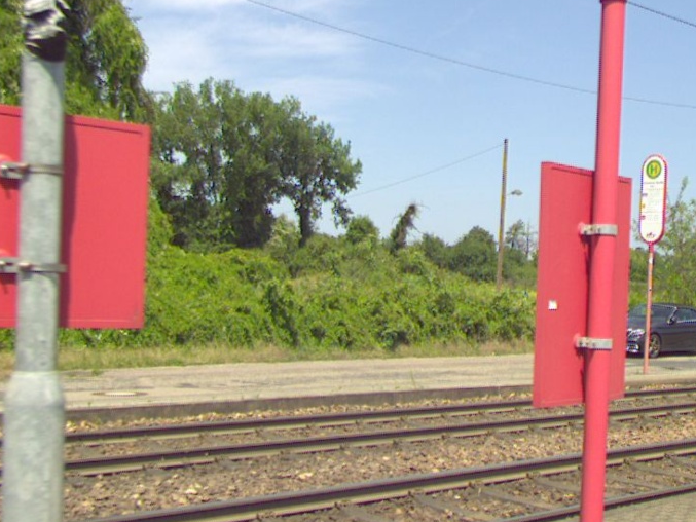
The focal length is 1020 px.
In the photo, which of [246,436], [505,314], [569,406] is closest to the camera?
[246,436]

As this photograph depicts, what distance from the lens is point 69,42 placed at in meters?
2.00

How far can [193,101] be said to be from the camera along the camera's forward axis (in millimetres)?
74741

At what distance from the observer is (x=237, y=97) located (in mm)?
72709

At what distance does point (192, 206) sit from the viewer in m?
73.9

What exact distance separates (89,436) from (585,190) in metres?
7.78

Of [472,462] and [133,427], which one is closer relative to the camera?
[472,462]

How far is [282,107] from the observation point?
241ft

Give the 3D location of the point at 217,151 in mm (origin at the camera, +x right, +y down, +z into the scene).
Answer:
(-9645, -7842, 77085)

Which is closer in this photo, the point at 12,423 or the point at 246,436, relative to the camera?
the point at 12,423

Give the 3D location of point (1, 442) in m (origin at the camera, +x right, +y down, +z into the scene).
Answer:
(-3.20, 1.62, 9.52)

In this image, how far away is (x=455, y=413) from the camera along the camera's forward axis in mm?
13183

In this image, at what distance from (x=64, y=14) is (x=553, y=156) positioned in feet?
5.37

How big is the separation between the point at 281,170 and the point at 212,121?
7449mm

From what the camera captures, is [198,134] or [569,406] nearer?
[569,406]

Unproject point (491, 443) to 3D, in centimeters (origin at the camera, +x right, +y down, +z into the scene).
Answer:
(149, 182, 1046)

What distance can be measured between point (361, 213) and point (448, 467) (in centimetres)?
6535

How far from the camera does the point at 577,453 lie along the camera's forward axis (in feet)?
30.7

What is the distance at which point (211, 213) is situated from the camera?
2895 inches

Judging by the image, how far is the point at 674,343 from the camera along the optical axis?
2767 centimetres

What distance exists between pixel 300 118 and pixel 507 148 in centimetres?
3470

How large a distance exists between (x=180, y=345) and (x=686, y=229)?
18069 mm

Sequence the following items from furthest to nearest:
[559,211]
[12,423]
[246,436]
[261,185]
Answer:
[261,185], [246,436], [12,423], [559,211]
